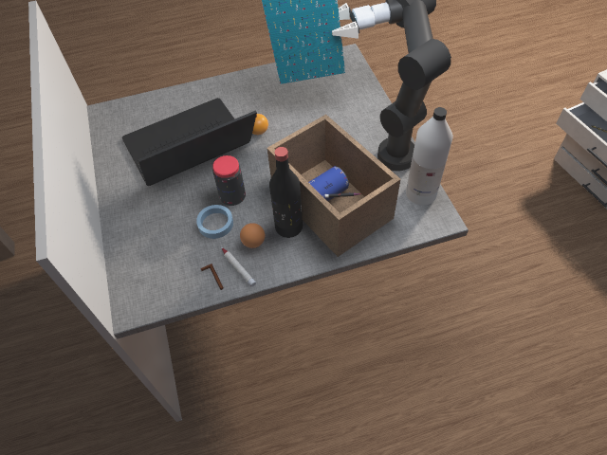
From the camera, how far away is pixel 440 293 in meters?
2.158

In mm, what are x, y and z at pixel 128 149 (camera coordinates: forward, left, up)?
(1641, 540, 241)

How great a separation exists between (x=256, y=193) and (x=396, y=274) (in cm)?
90.6

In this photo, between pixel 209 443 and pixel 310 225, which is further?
pixel 209 443

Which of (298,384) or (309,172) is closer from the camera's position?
(309,172)

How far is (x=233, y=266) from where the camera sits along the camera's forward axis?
4.570ft

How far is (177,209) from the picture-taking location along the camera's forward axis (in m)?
1.515

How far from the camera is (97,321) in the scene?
121.7 cm

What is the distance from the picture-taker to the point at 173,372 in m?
2.004

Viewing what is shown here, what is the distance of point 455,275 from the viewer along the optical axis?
7.227ft

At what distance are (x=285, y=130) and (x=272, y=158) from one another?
292mm

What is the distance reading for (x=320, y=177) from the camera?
146.7cm

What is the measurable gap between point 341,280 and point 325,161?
74.8 centimetres

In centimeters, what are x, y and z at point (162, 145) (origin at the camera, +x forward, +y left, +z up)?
(164.3, 43.5, 25.4)

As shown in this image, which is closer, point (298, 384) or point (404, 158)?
point (404, 158)

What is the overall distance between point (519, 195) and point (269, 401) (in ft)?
4.718

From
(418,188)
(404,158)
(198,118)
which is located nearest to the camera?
(418,188)

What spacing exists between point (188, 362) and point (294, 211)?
3.168 ft

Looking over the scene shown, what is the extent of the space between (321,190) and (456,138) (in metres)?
1.426

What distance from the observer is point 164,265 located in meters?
1.411

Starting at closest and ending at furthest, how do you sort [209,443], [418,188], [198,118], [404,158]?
[418,188] < [404,158] < [198,118] < [209,443]

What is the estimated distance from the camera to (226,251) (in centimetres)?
141.1

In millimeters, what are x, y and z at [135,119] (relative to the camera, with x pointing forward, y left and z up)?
(1731, 548, 350)
